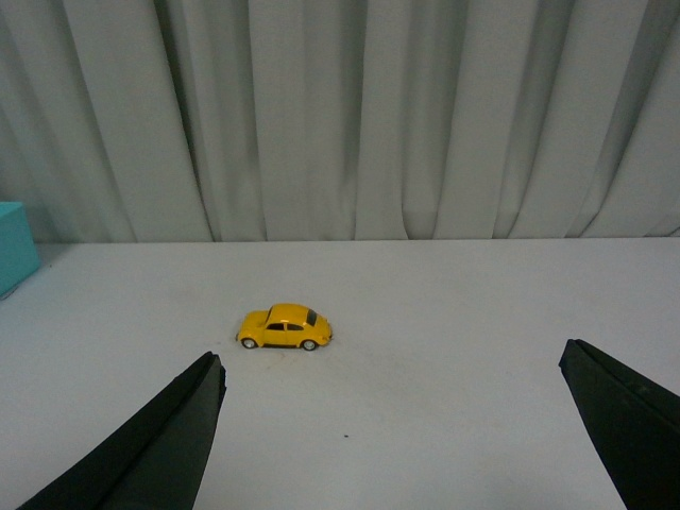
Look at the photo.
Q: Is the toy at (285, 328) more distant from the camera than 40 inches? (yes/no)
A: No
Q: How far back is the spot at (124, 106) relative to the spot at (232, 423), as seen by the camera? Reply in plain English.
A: It's 6.1 inches farther away.
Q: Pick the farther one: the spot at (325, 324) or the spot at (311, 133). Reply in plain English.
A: I think the spot at (311, 133).
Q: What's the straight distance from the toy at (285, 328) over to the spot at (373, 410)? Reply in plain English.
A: ~5.0 inches
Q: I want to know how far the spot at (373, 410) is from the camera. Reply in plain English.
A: Approximately 16.2 inches.
